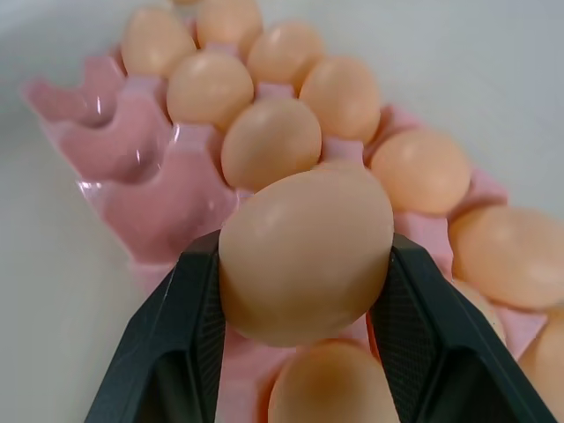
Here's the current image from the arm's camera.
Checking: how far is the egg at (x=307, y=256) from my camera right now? Around 7.2 centimetres.
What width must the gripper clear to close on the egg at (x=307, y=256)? Around 3.8 centimetres.
